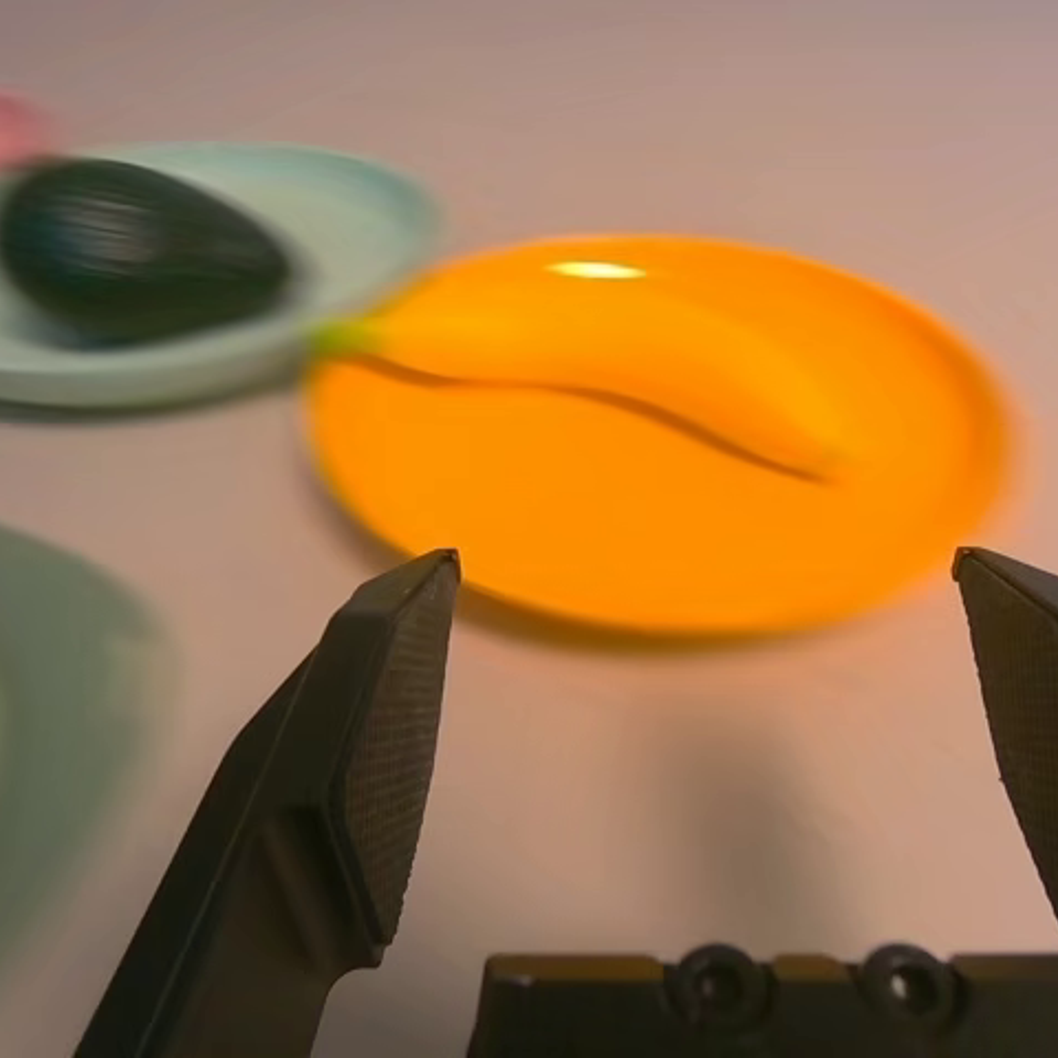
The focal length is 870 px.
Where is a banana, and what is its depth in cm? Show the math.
Position in the image: (633, 342)
Edge pixels: (405, 298), (836, 407)
Apparent span = sqrt((836 - 405)**2 + (407 - 298)**2) = 445 px
Physical span ~ 14.5 cm
Distance from the camera = focal length * physical span / apparent span = 870 * 14.5 / 445 = 28.3 cm
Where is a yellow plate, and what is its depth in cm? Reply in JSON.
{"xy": [589, 508], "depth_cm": 22.3}
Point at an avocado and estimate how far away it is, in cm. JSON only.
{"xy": [128, 254], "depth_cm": 27.7}
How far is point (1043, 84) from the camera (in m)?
0.51
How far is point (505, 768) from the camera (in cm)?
16.8
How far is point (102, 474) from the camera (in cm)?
23.7
